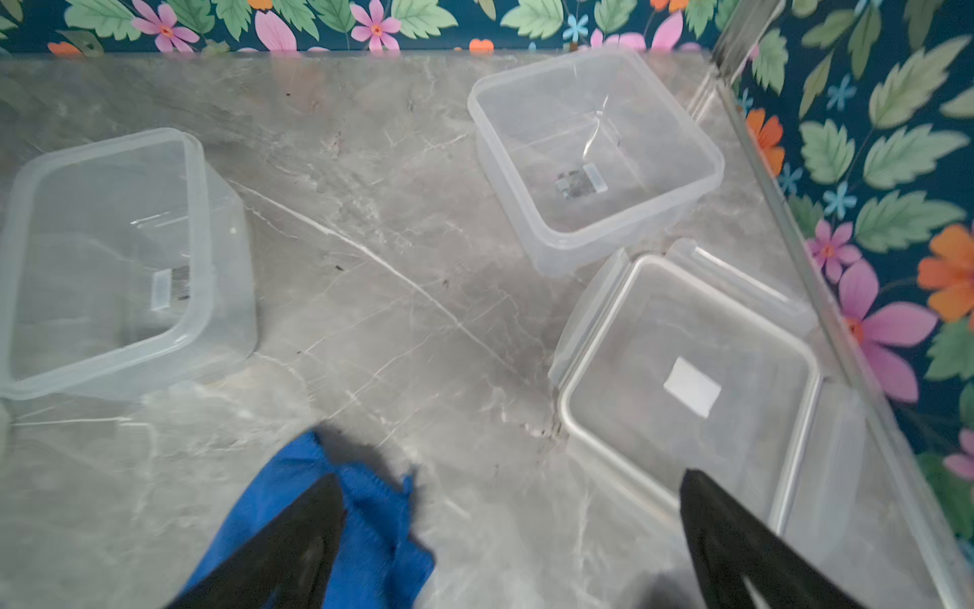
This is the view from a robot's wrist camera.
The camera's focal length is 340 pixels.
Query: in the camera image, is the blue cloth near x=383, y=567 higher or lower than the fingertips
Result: In the camera image, the blue cloth near x=383, y=567 appears lower than the fingertips.
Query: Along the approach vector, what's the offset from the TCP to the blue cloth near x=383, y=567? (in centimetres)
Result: 5.8 centimetres ahead.
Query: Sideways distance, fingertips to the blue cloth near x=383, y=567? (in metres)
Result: 0.076 metres left, more or less.
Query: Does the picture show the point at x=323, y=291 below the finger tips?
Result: No.
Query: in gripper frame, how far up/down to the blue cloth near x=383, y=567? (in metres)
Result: Move 0.150 metres down.
